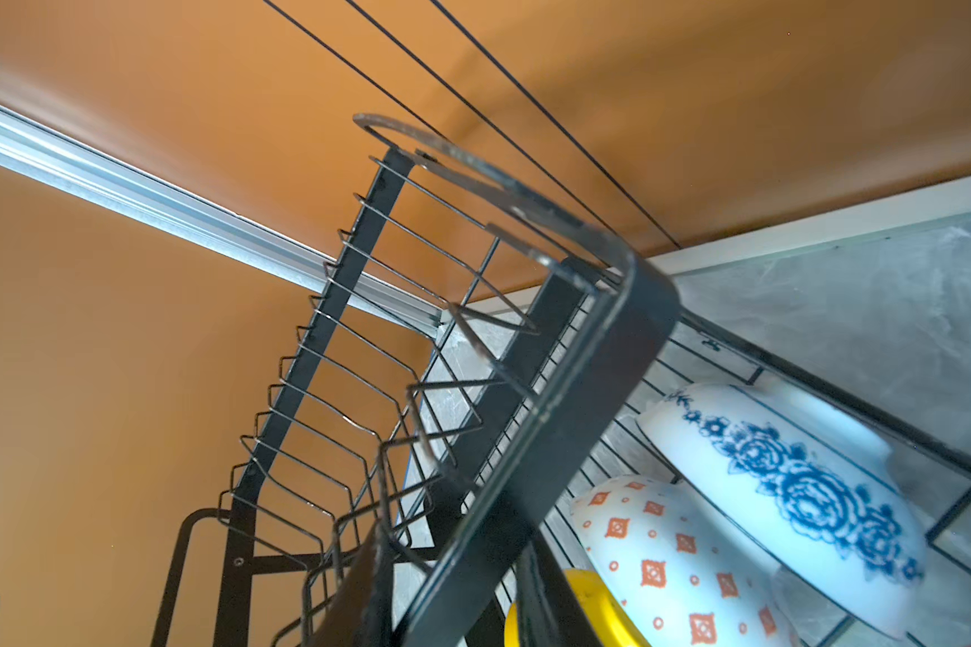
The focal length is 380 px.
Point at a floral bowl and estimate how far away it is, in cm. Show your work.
Pixel: (783, 462)
Opposite edges: (758, 543), (851, 417)
Apparent span = sqrt((851 - 758)^2 + (543 - 417)^2) = 157 px
Actual span ≈ 7.0 cm
Distance from the camera = focal length * actual span / apparent span = 380 * 7.0 / 157 = 16.9 cm
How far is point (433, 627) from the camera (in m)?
0.075
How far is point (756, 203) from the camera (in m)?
0.288
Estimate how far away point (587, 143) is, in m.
0.270
